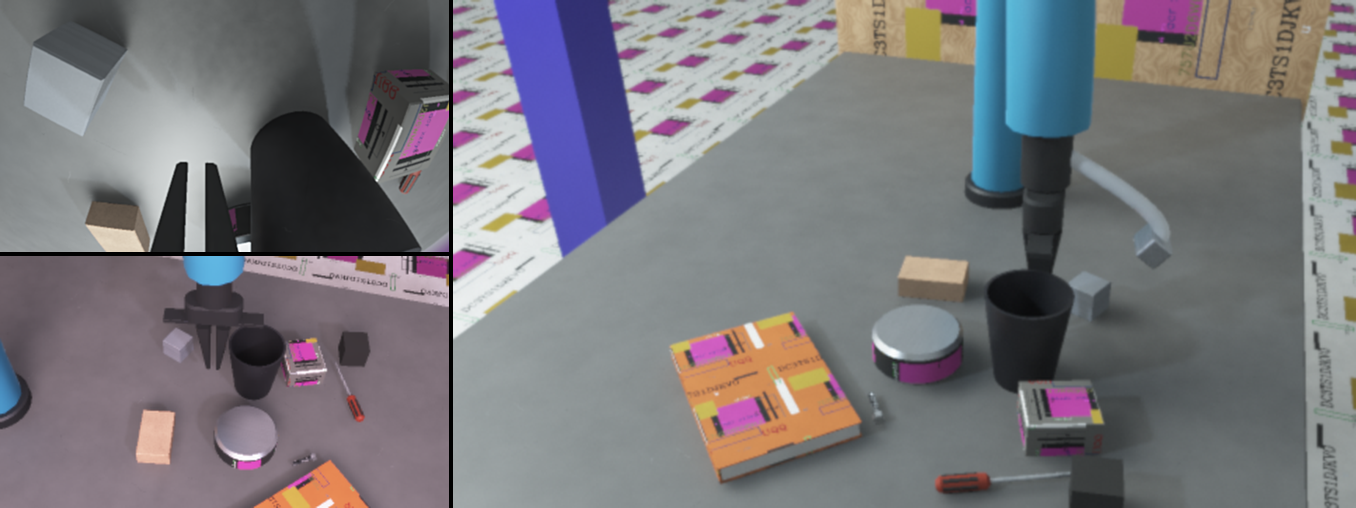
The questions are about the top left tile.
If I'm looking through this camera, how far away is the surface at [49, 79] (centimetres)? 6.9 centimetres.
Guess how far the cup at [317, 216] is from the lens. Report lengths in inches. Looks like 2.8 inches.
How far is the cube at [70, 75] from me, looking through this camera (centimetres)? About 7.0 centimetres.
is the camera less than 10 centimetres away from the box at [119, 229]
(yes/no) no
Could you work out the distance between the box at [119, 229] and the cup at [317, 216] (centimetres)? 15.0 centimetres
